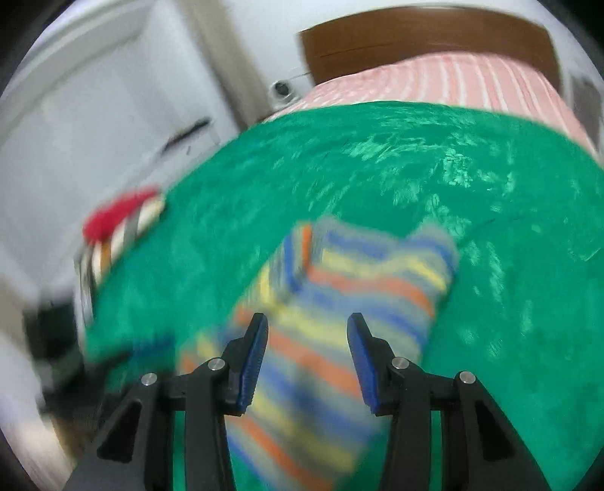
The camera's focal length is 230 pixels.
distance from camera to the spot at [140, 218]:
0.517 m
depth of the spot at [314, 443]:
0.128 m
distance camera to the spot at [306, 413]:
0.147 m
the spot at [277, 431]/the spot at [182, 142] closer to camera:
the spot at [277, 431]
direct distance the spot at [240, 406]–the spot at [306, 413]:
0.110 m
Euclidean the spot at [140, 218]–the spot at [314, 443]:
0.651 m
camera-nearest of the spot at [240, 406] and the spot at [475, 369]:
the spot at [240, 406]
measured distance the spot at [277, 431] to the spot at [182, 142]:
2.079 m
